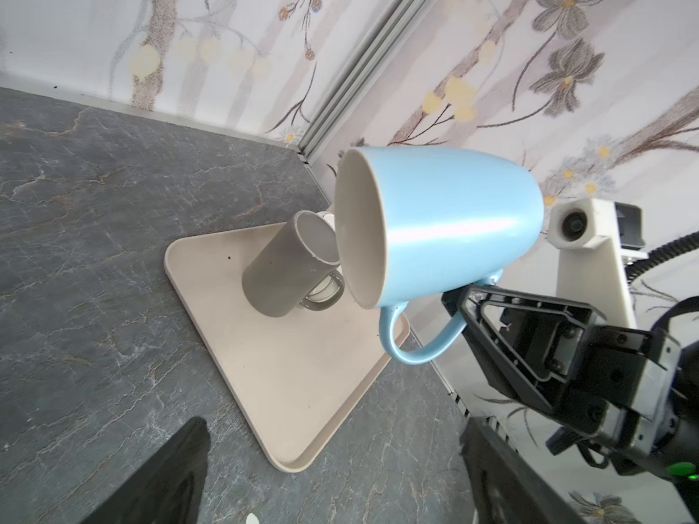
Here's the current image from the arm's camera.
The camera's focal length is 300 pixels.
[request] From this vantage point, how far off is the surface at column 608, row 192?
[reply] ~50.9 cm.
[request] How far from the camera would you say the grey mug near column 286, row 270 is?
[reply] ~33.8 cm.
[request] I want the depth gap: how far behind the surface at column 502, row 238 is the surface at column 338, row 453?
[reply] ~18.8 cm.
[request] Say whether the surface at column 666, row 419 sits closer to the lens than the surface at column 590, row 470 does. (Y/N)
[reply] Y.
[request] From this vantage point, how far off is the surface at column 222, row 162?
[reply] ~49.0 cm.
